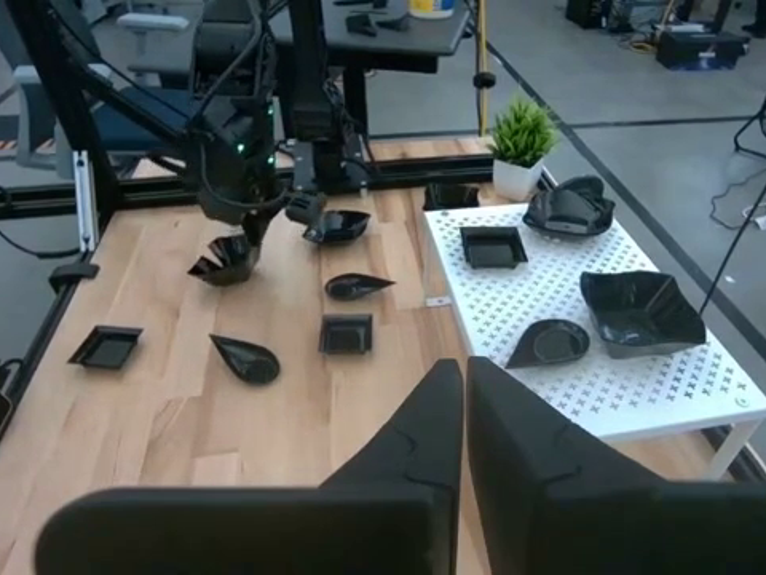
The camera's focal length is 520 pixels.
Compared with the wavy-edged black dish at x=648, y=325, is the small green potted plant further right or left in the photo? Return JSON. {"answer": "left"}
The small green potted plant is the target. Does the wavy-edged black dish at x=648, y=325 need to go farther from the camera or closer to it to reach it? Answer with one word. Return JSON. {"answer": "farther"}
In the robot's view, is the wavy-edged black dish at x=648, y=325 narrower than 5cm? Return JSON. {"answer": false}
